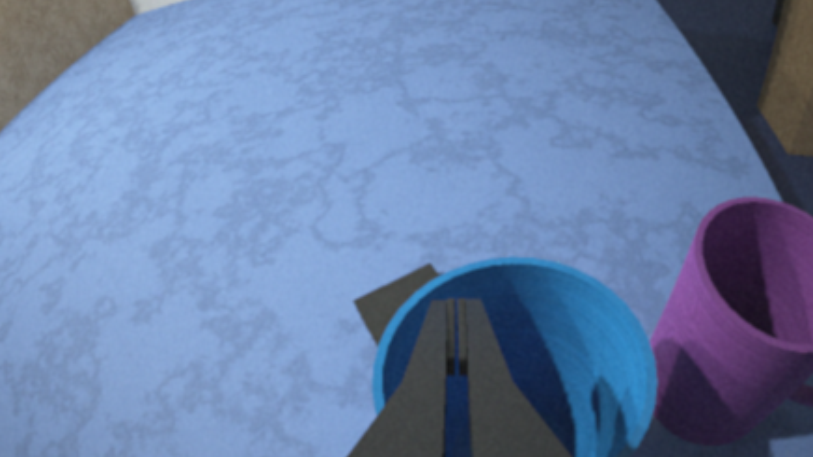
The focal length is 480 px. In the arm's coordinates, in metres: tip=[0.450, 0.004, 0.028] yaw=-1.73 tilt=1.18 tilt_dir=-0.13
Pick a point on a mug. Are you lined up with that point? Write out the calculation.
Mug: pixel (774, 295)
Spot straight below the gripper: (474, 426)
Gap right in the picture ≈ 0.151 m
Gap up in the picture ≈ 0.030 m
Picture right, in the arm's axes = (cos(yaw), sin(yaw)) = (cos(-1.73), sin(-1.73)) = (-0.159, -0.987)
Picture up, in the arm's axes = (-sin(yaw), cos(yaw)) = (0.987, -0.159)
Move = gap right × picture right + gap up × picture up = 0.151 × (-0.159, -0.987) + 0.030 × (0.987, -0.159) = (0.006, -0.154) m
New position = tip + move = (0.450, 0.004) + (0.006, -0.154) = (0.456, -0.150) m
Length of the move = √(0.006² + (-0.154)²) = 0.154 m
Lined up (within 0.02 m)? 0.154 ≥ 0.02, so no
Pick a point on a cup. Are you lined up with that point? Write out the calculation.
Cup: pixel (545, 353)
Spot straight below the gripper: (474, 426)
Gap right in the picture ≈ 0.031 m
Gap up in the picture ≈ 0.013 m
Picture right, in the arm's axes = (cos(yaw), sin(yaw)) = (cos(-1.73), sin(-1.73)) = (-0.159, -0.987)
Picture up, in the arm's axes = (-sin(yaw), cos(yaw)) = (0.987, -0.159)
Move = gap right × picture right + gap up × picture up = 0.031 × (-0.159, -0.987) + 0.013 × (0.987, -0.159) = (0.008, -0.033) m
New position = tip + move = (0.450, 0.004) + (0.008, -0.033) = (0.458, -0.029) m
Length of the move = √(0.008² + (-0.033)²) = 0.034 m
Lined up (within 0.02 m)? 0.034 ≥ 0.02, so no
